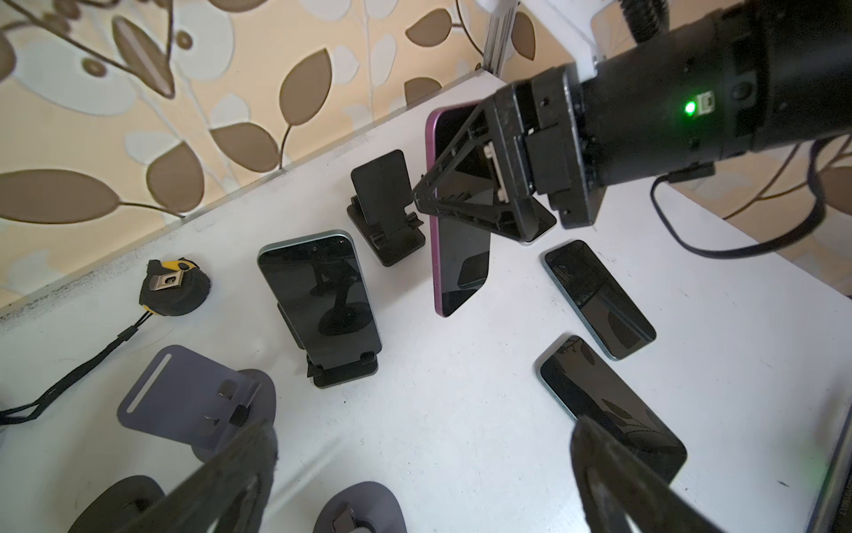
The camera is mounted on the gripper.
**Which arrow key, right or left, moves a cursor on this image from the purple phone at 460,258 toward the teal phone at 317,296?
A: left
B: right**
A: left

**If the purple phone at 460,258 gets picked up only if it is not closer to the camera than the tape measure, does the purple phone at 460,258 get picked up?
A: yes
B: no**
B: no

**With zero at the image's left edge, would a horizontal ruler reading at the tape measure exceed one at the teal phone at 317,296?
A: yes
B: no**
B: no

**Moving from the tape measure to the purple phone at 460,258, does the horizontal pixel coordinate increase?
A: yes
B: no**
A: yes

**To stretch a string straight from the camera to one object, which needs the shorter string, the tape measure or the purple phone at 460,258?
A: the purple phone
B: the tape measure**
A: the purple phone

